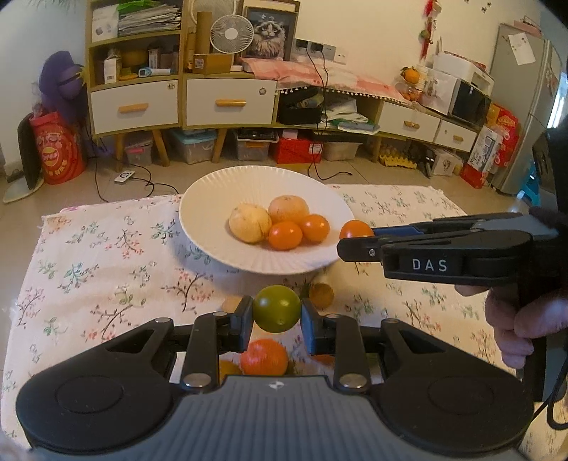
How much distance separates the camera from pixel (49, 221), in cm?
Approximately 28.1 cm.
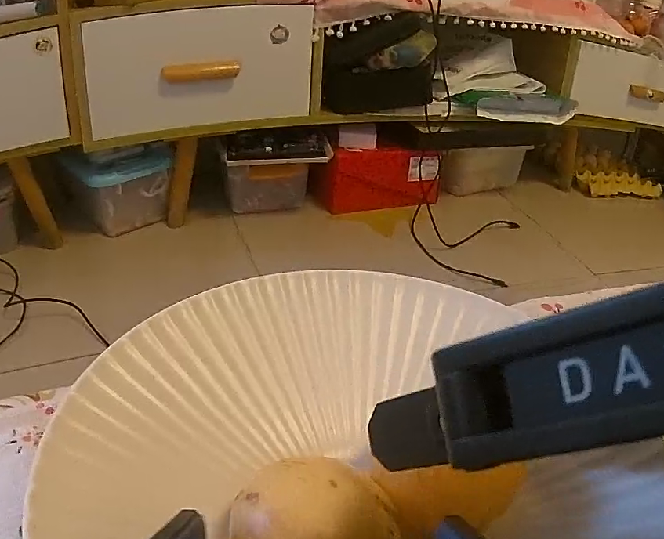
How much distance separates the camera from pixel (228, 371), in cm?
Approximately 21.5 cm.
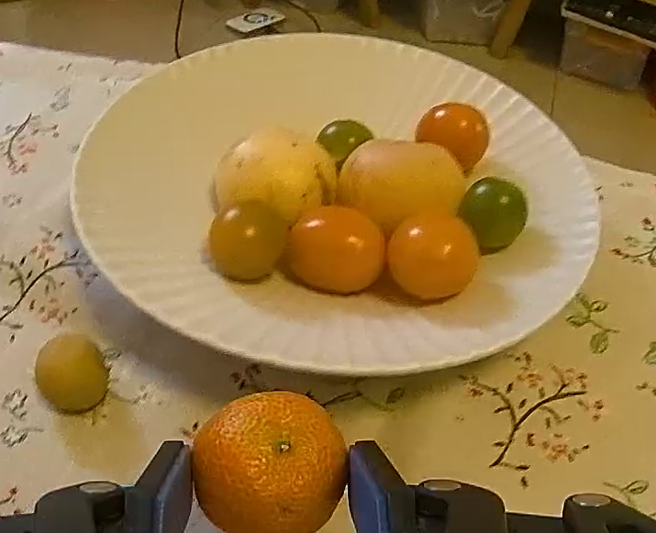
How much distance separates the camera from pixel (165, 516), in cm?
Approximately 10.0 cm.
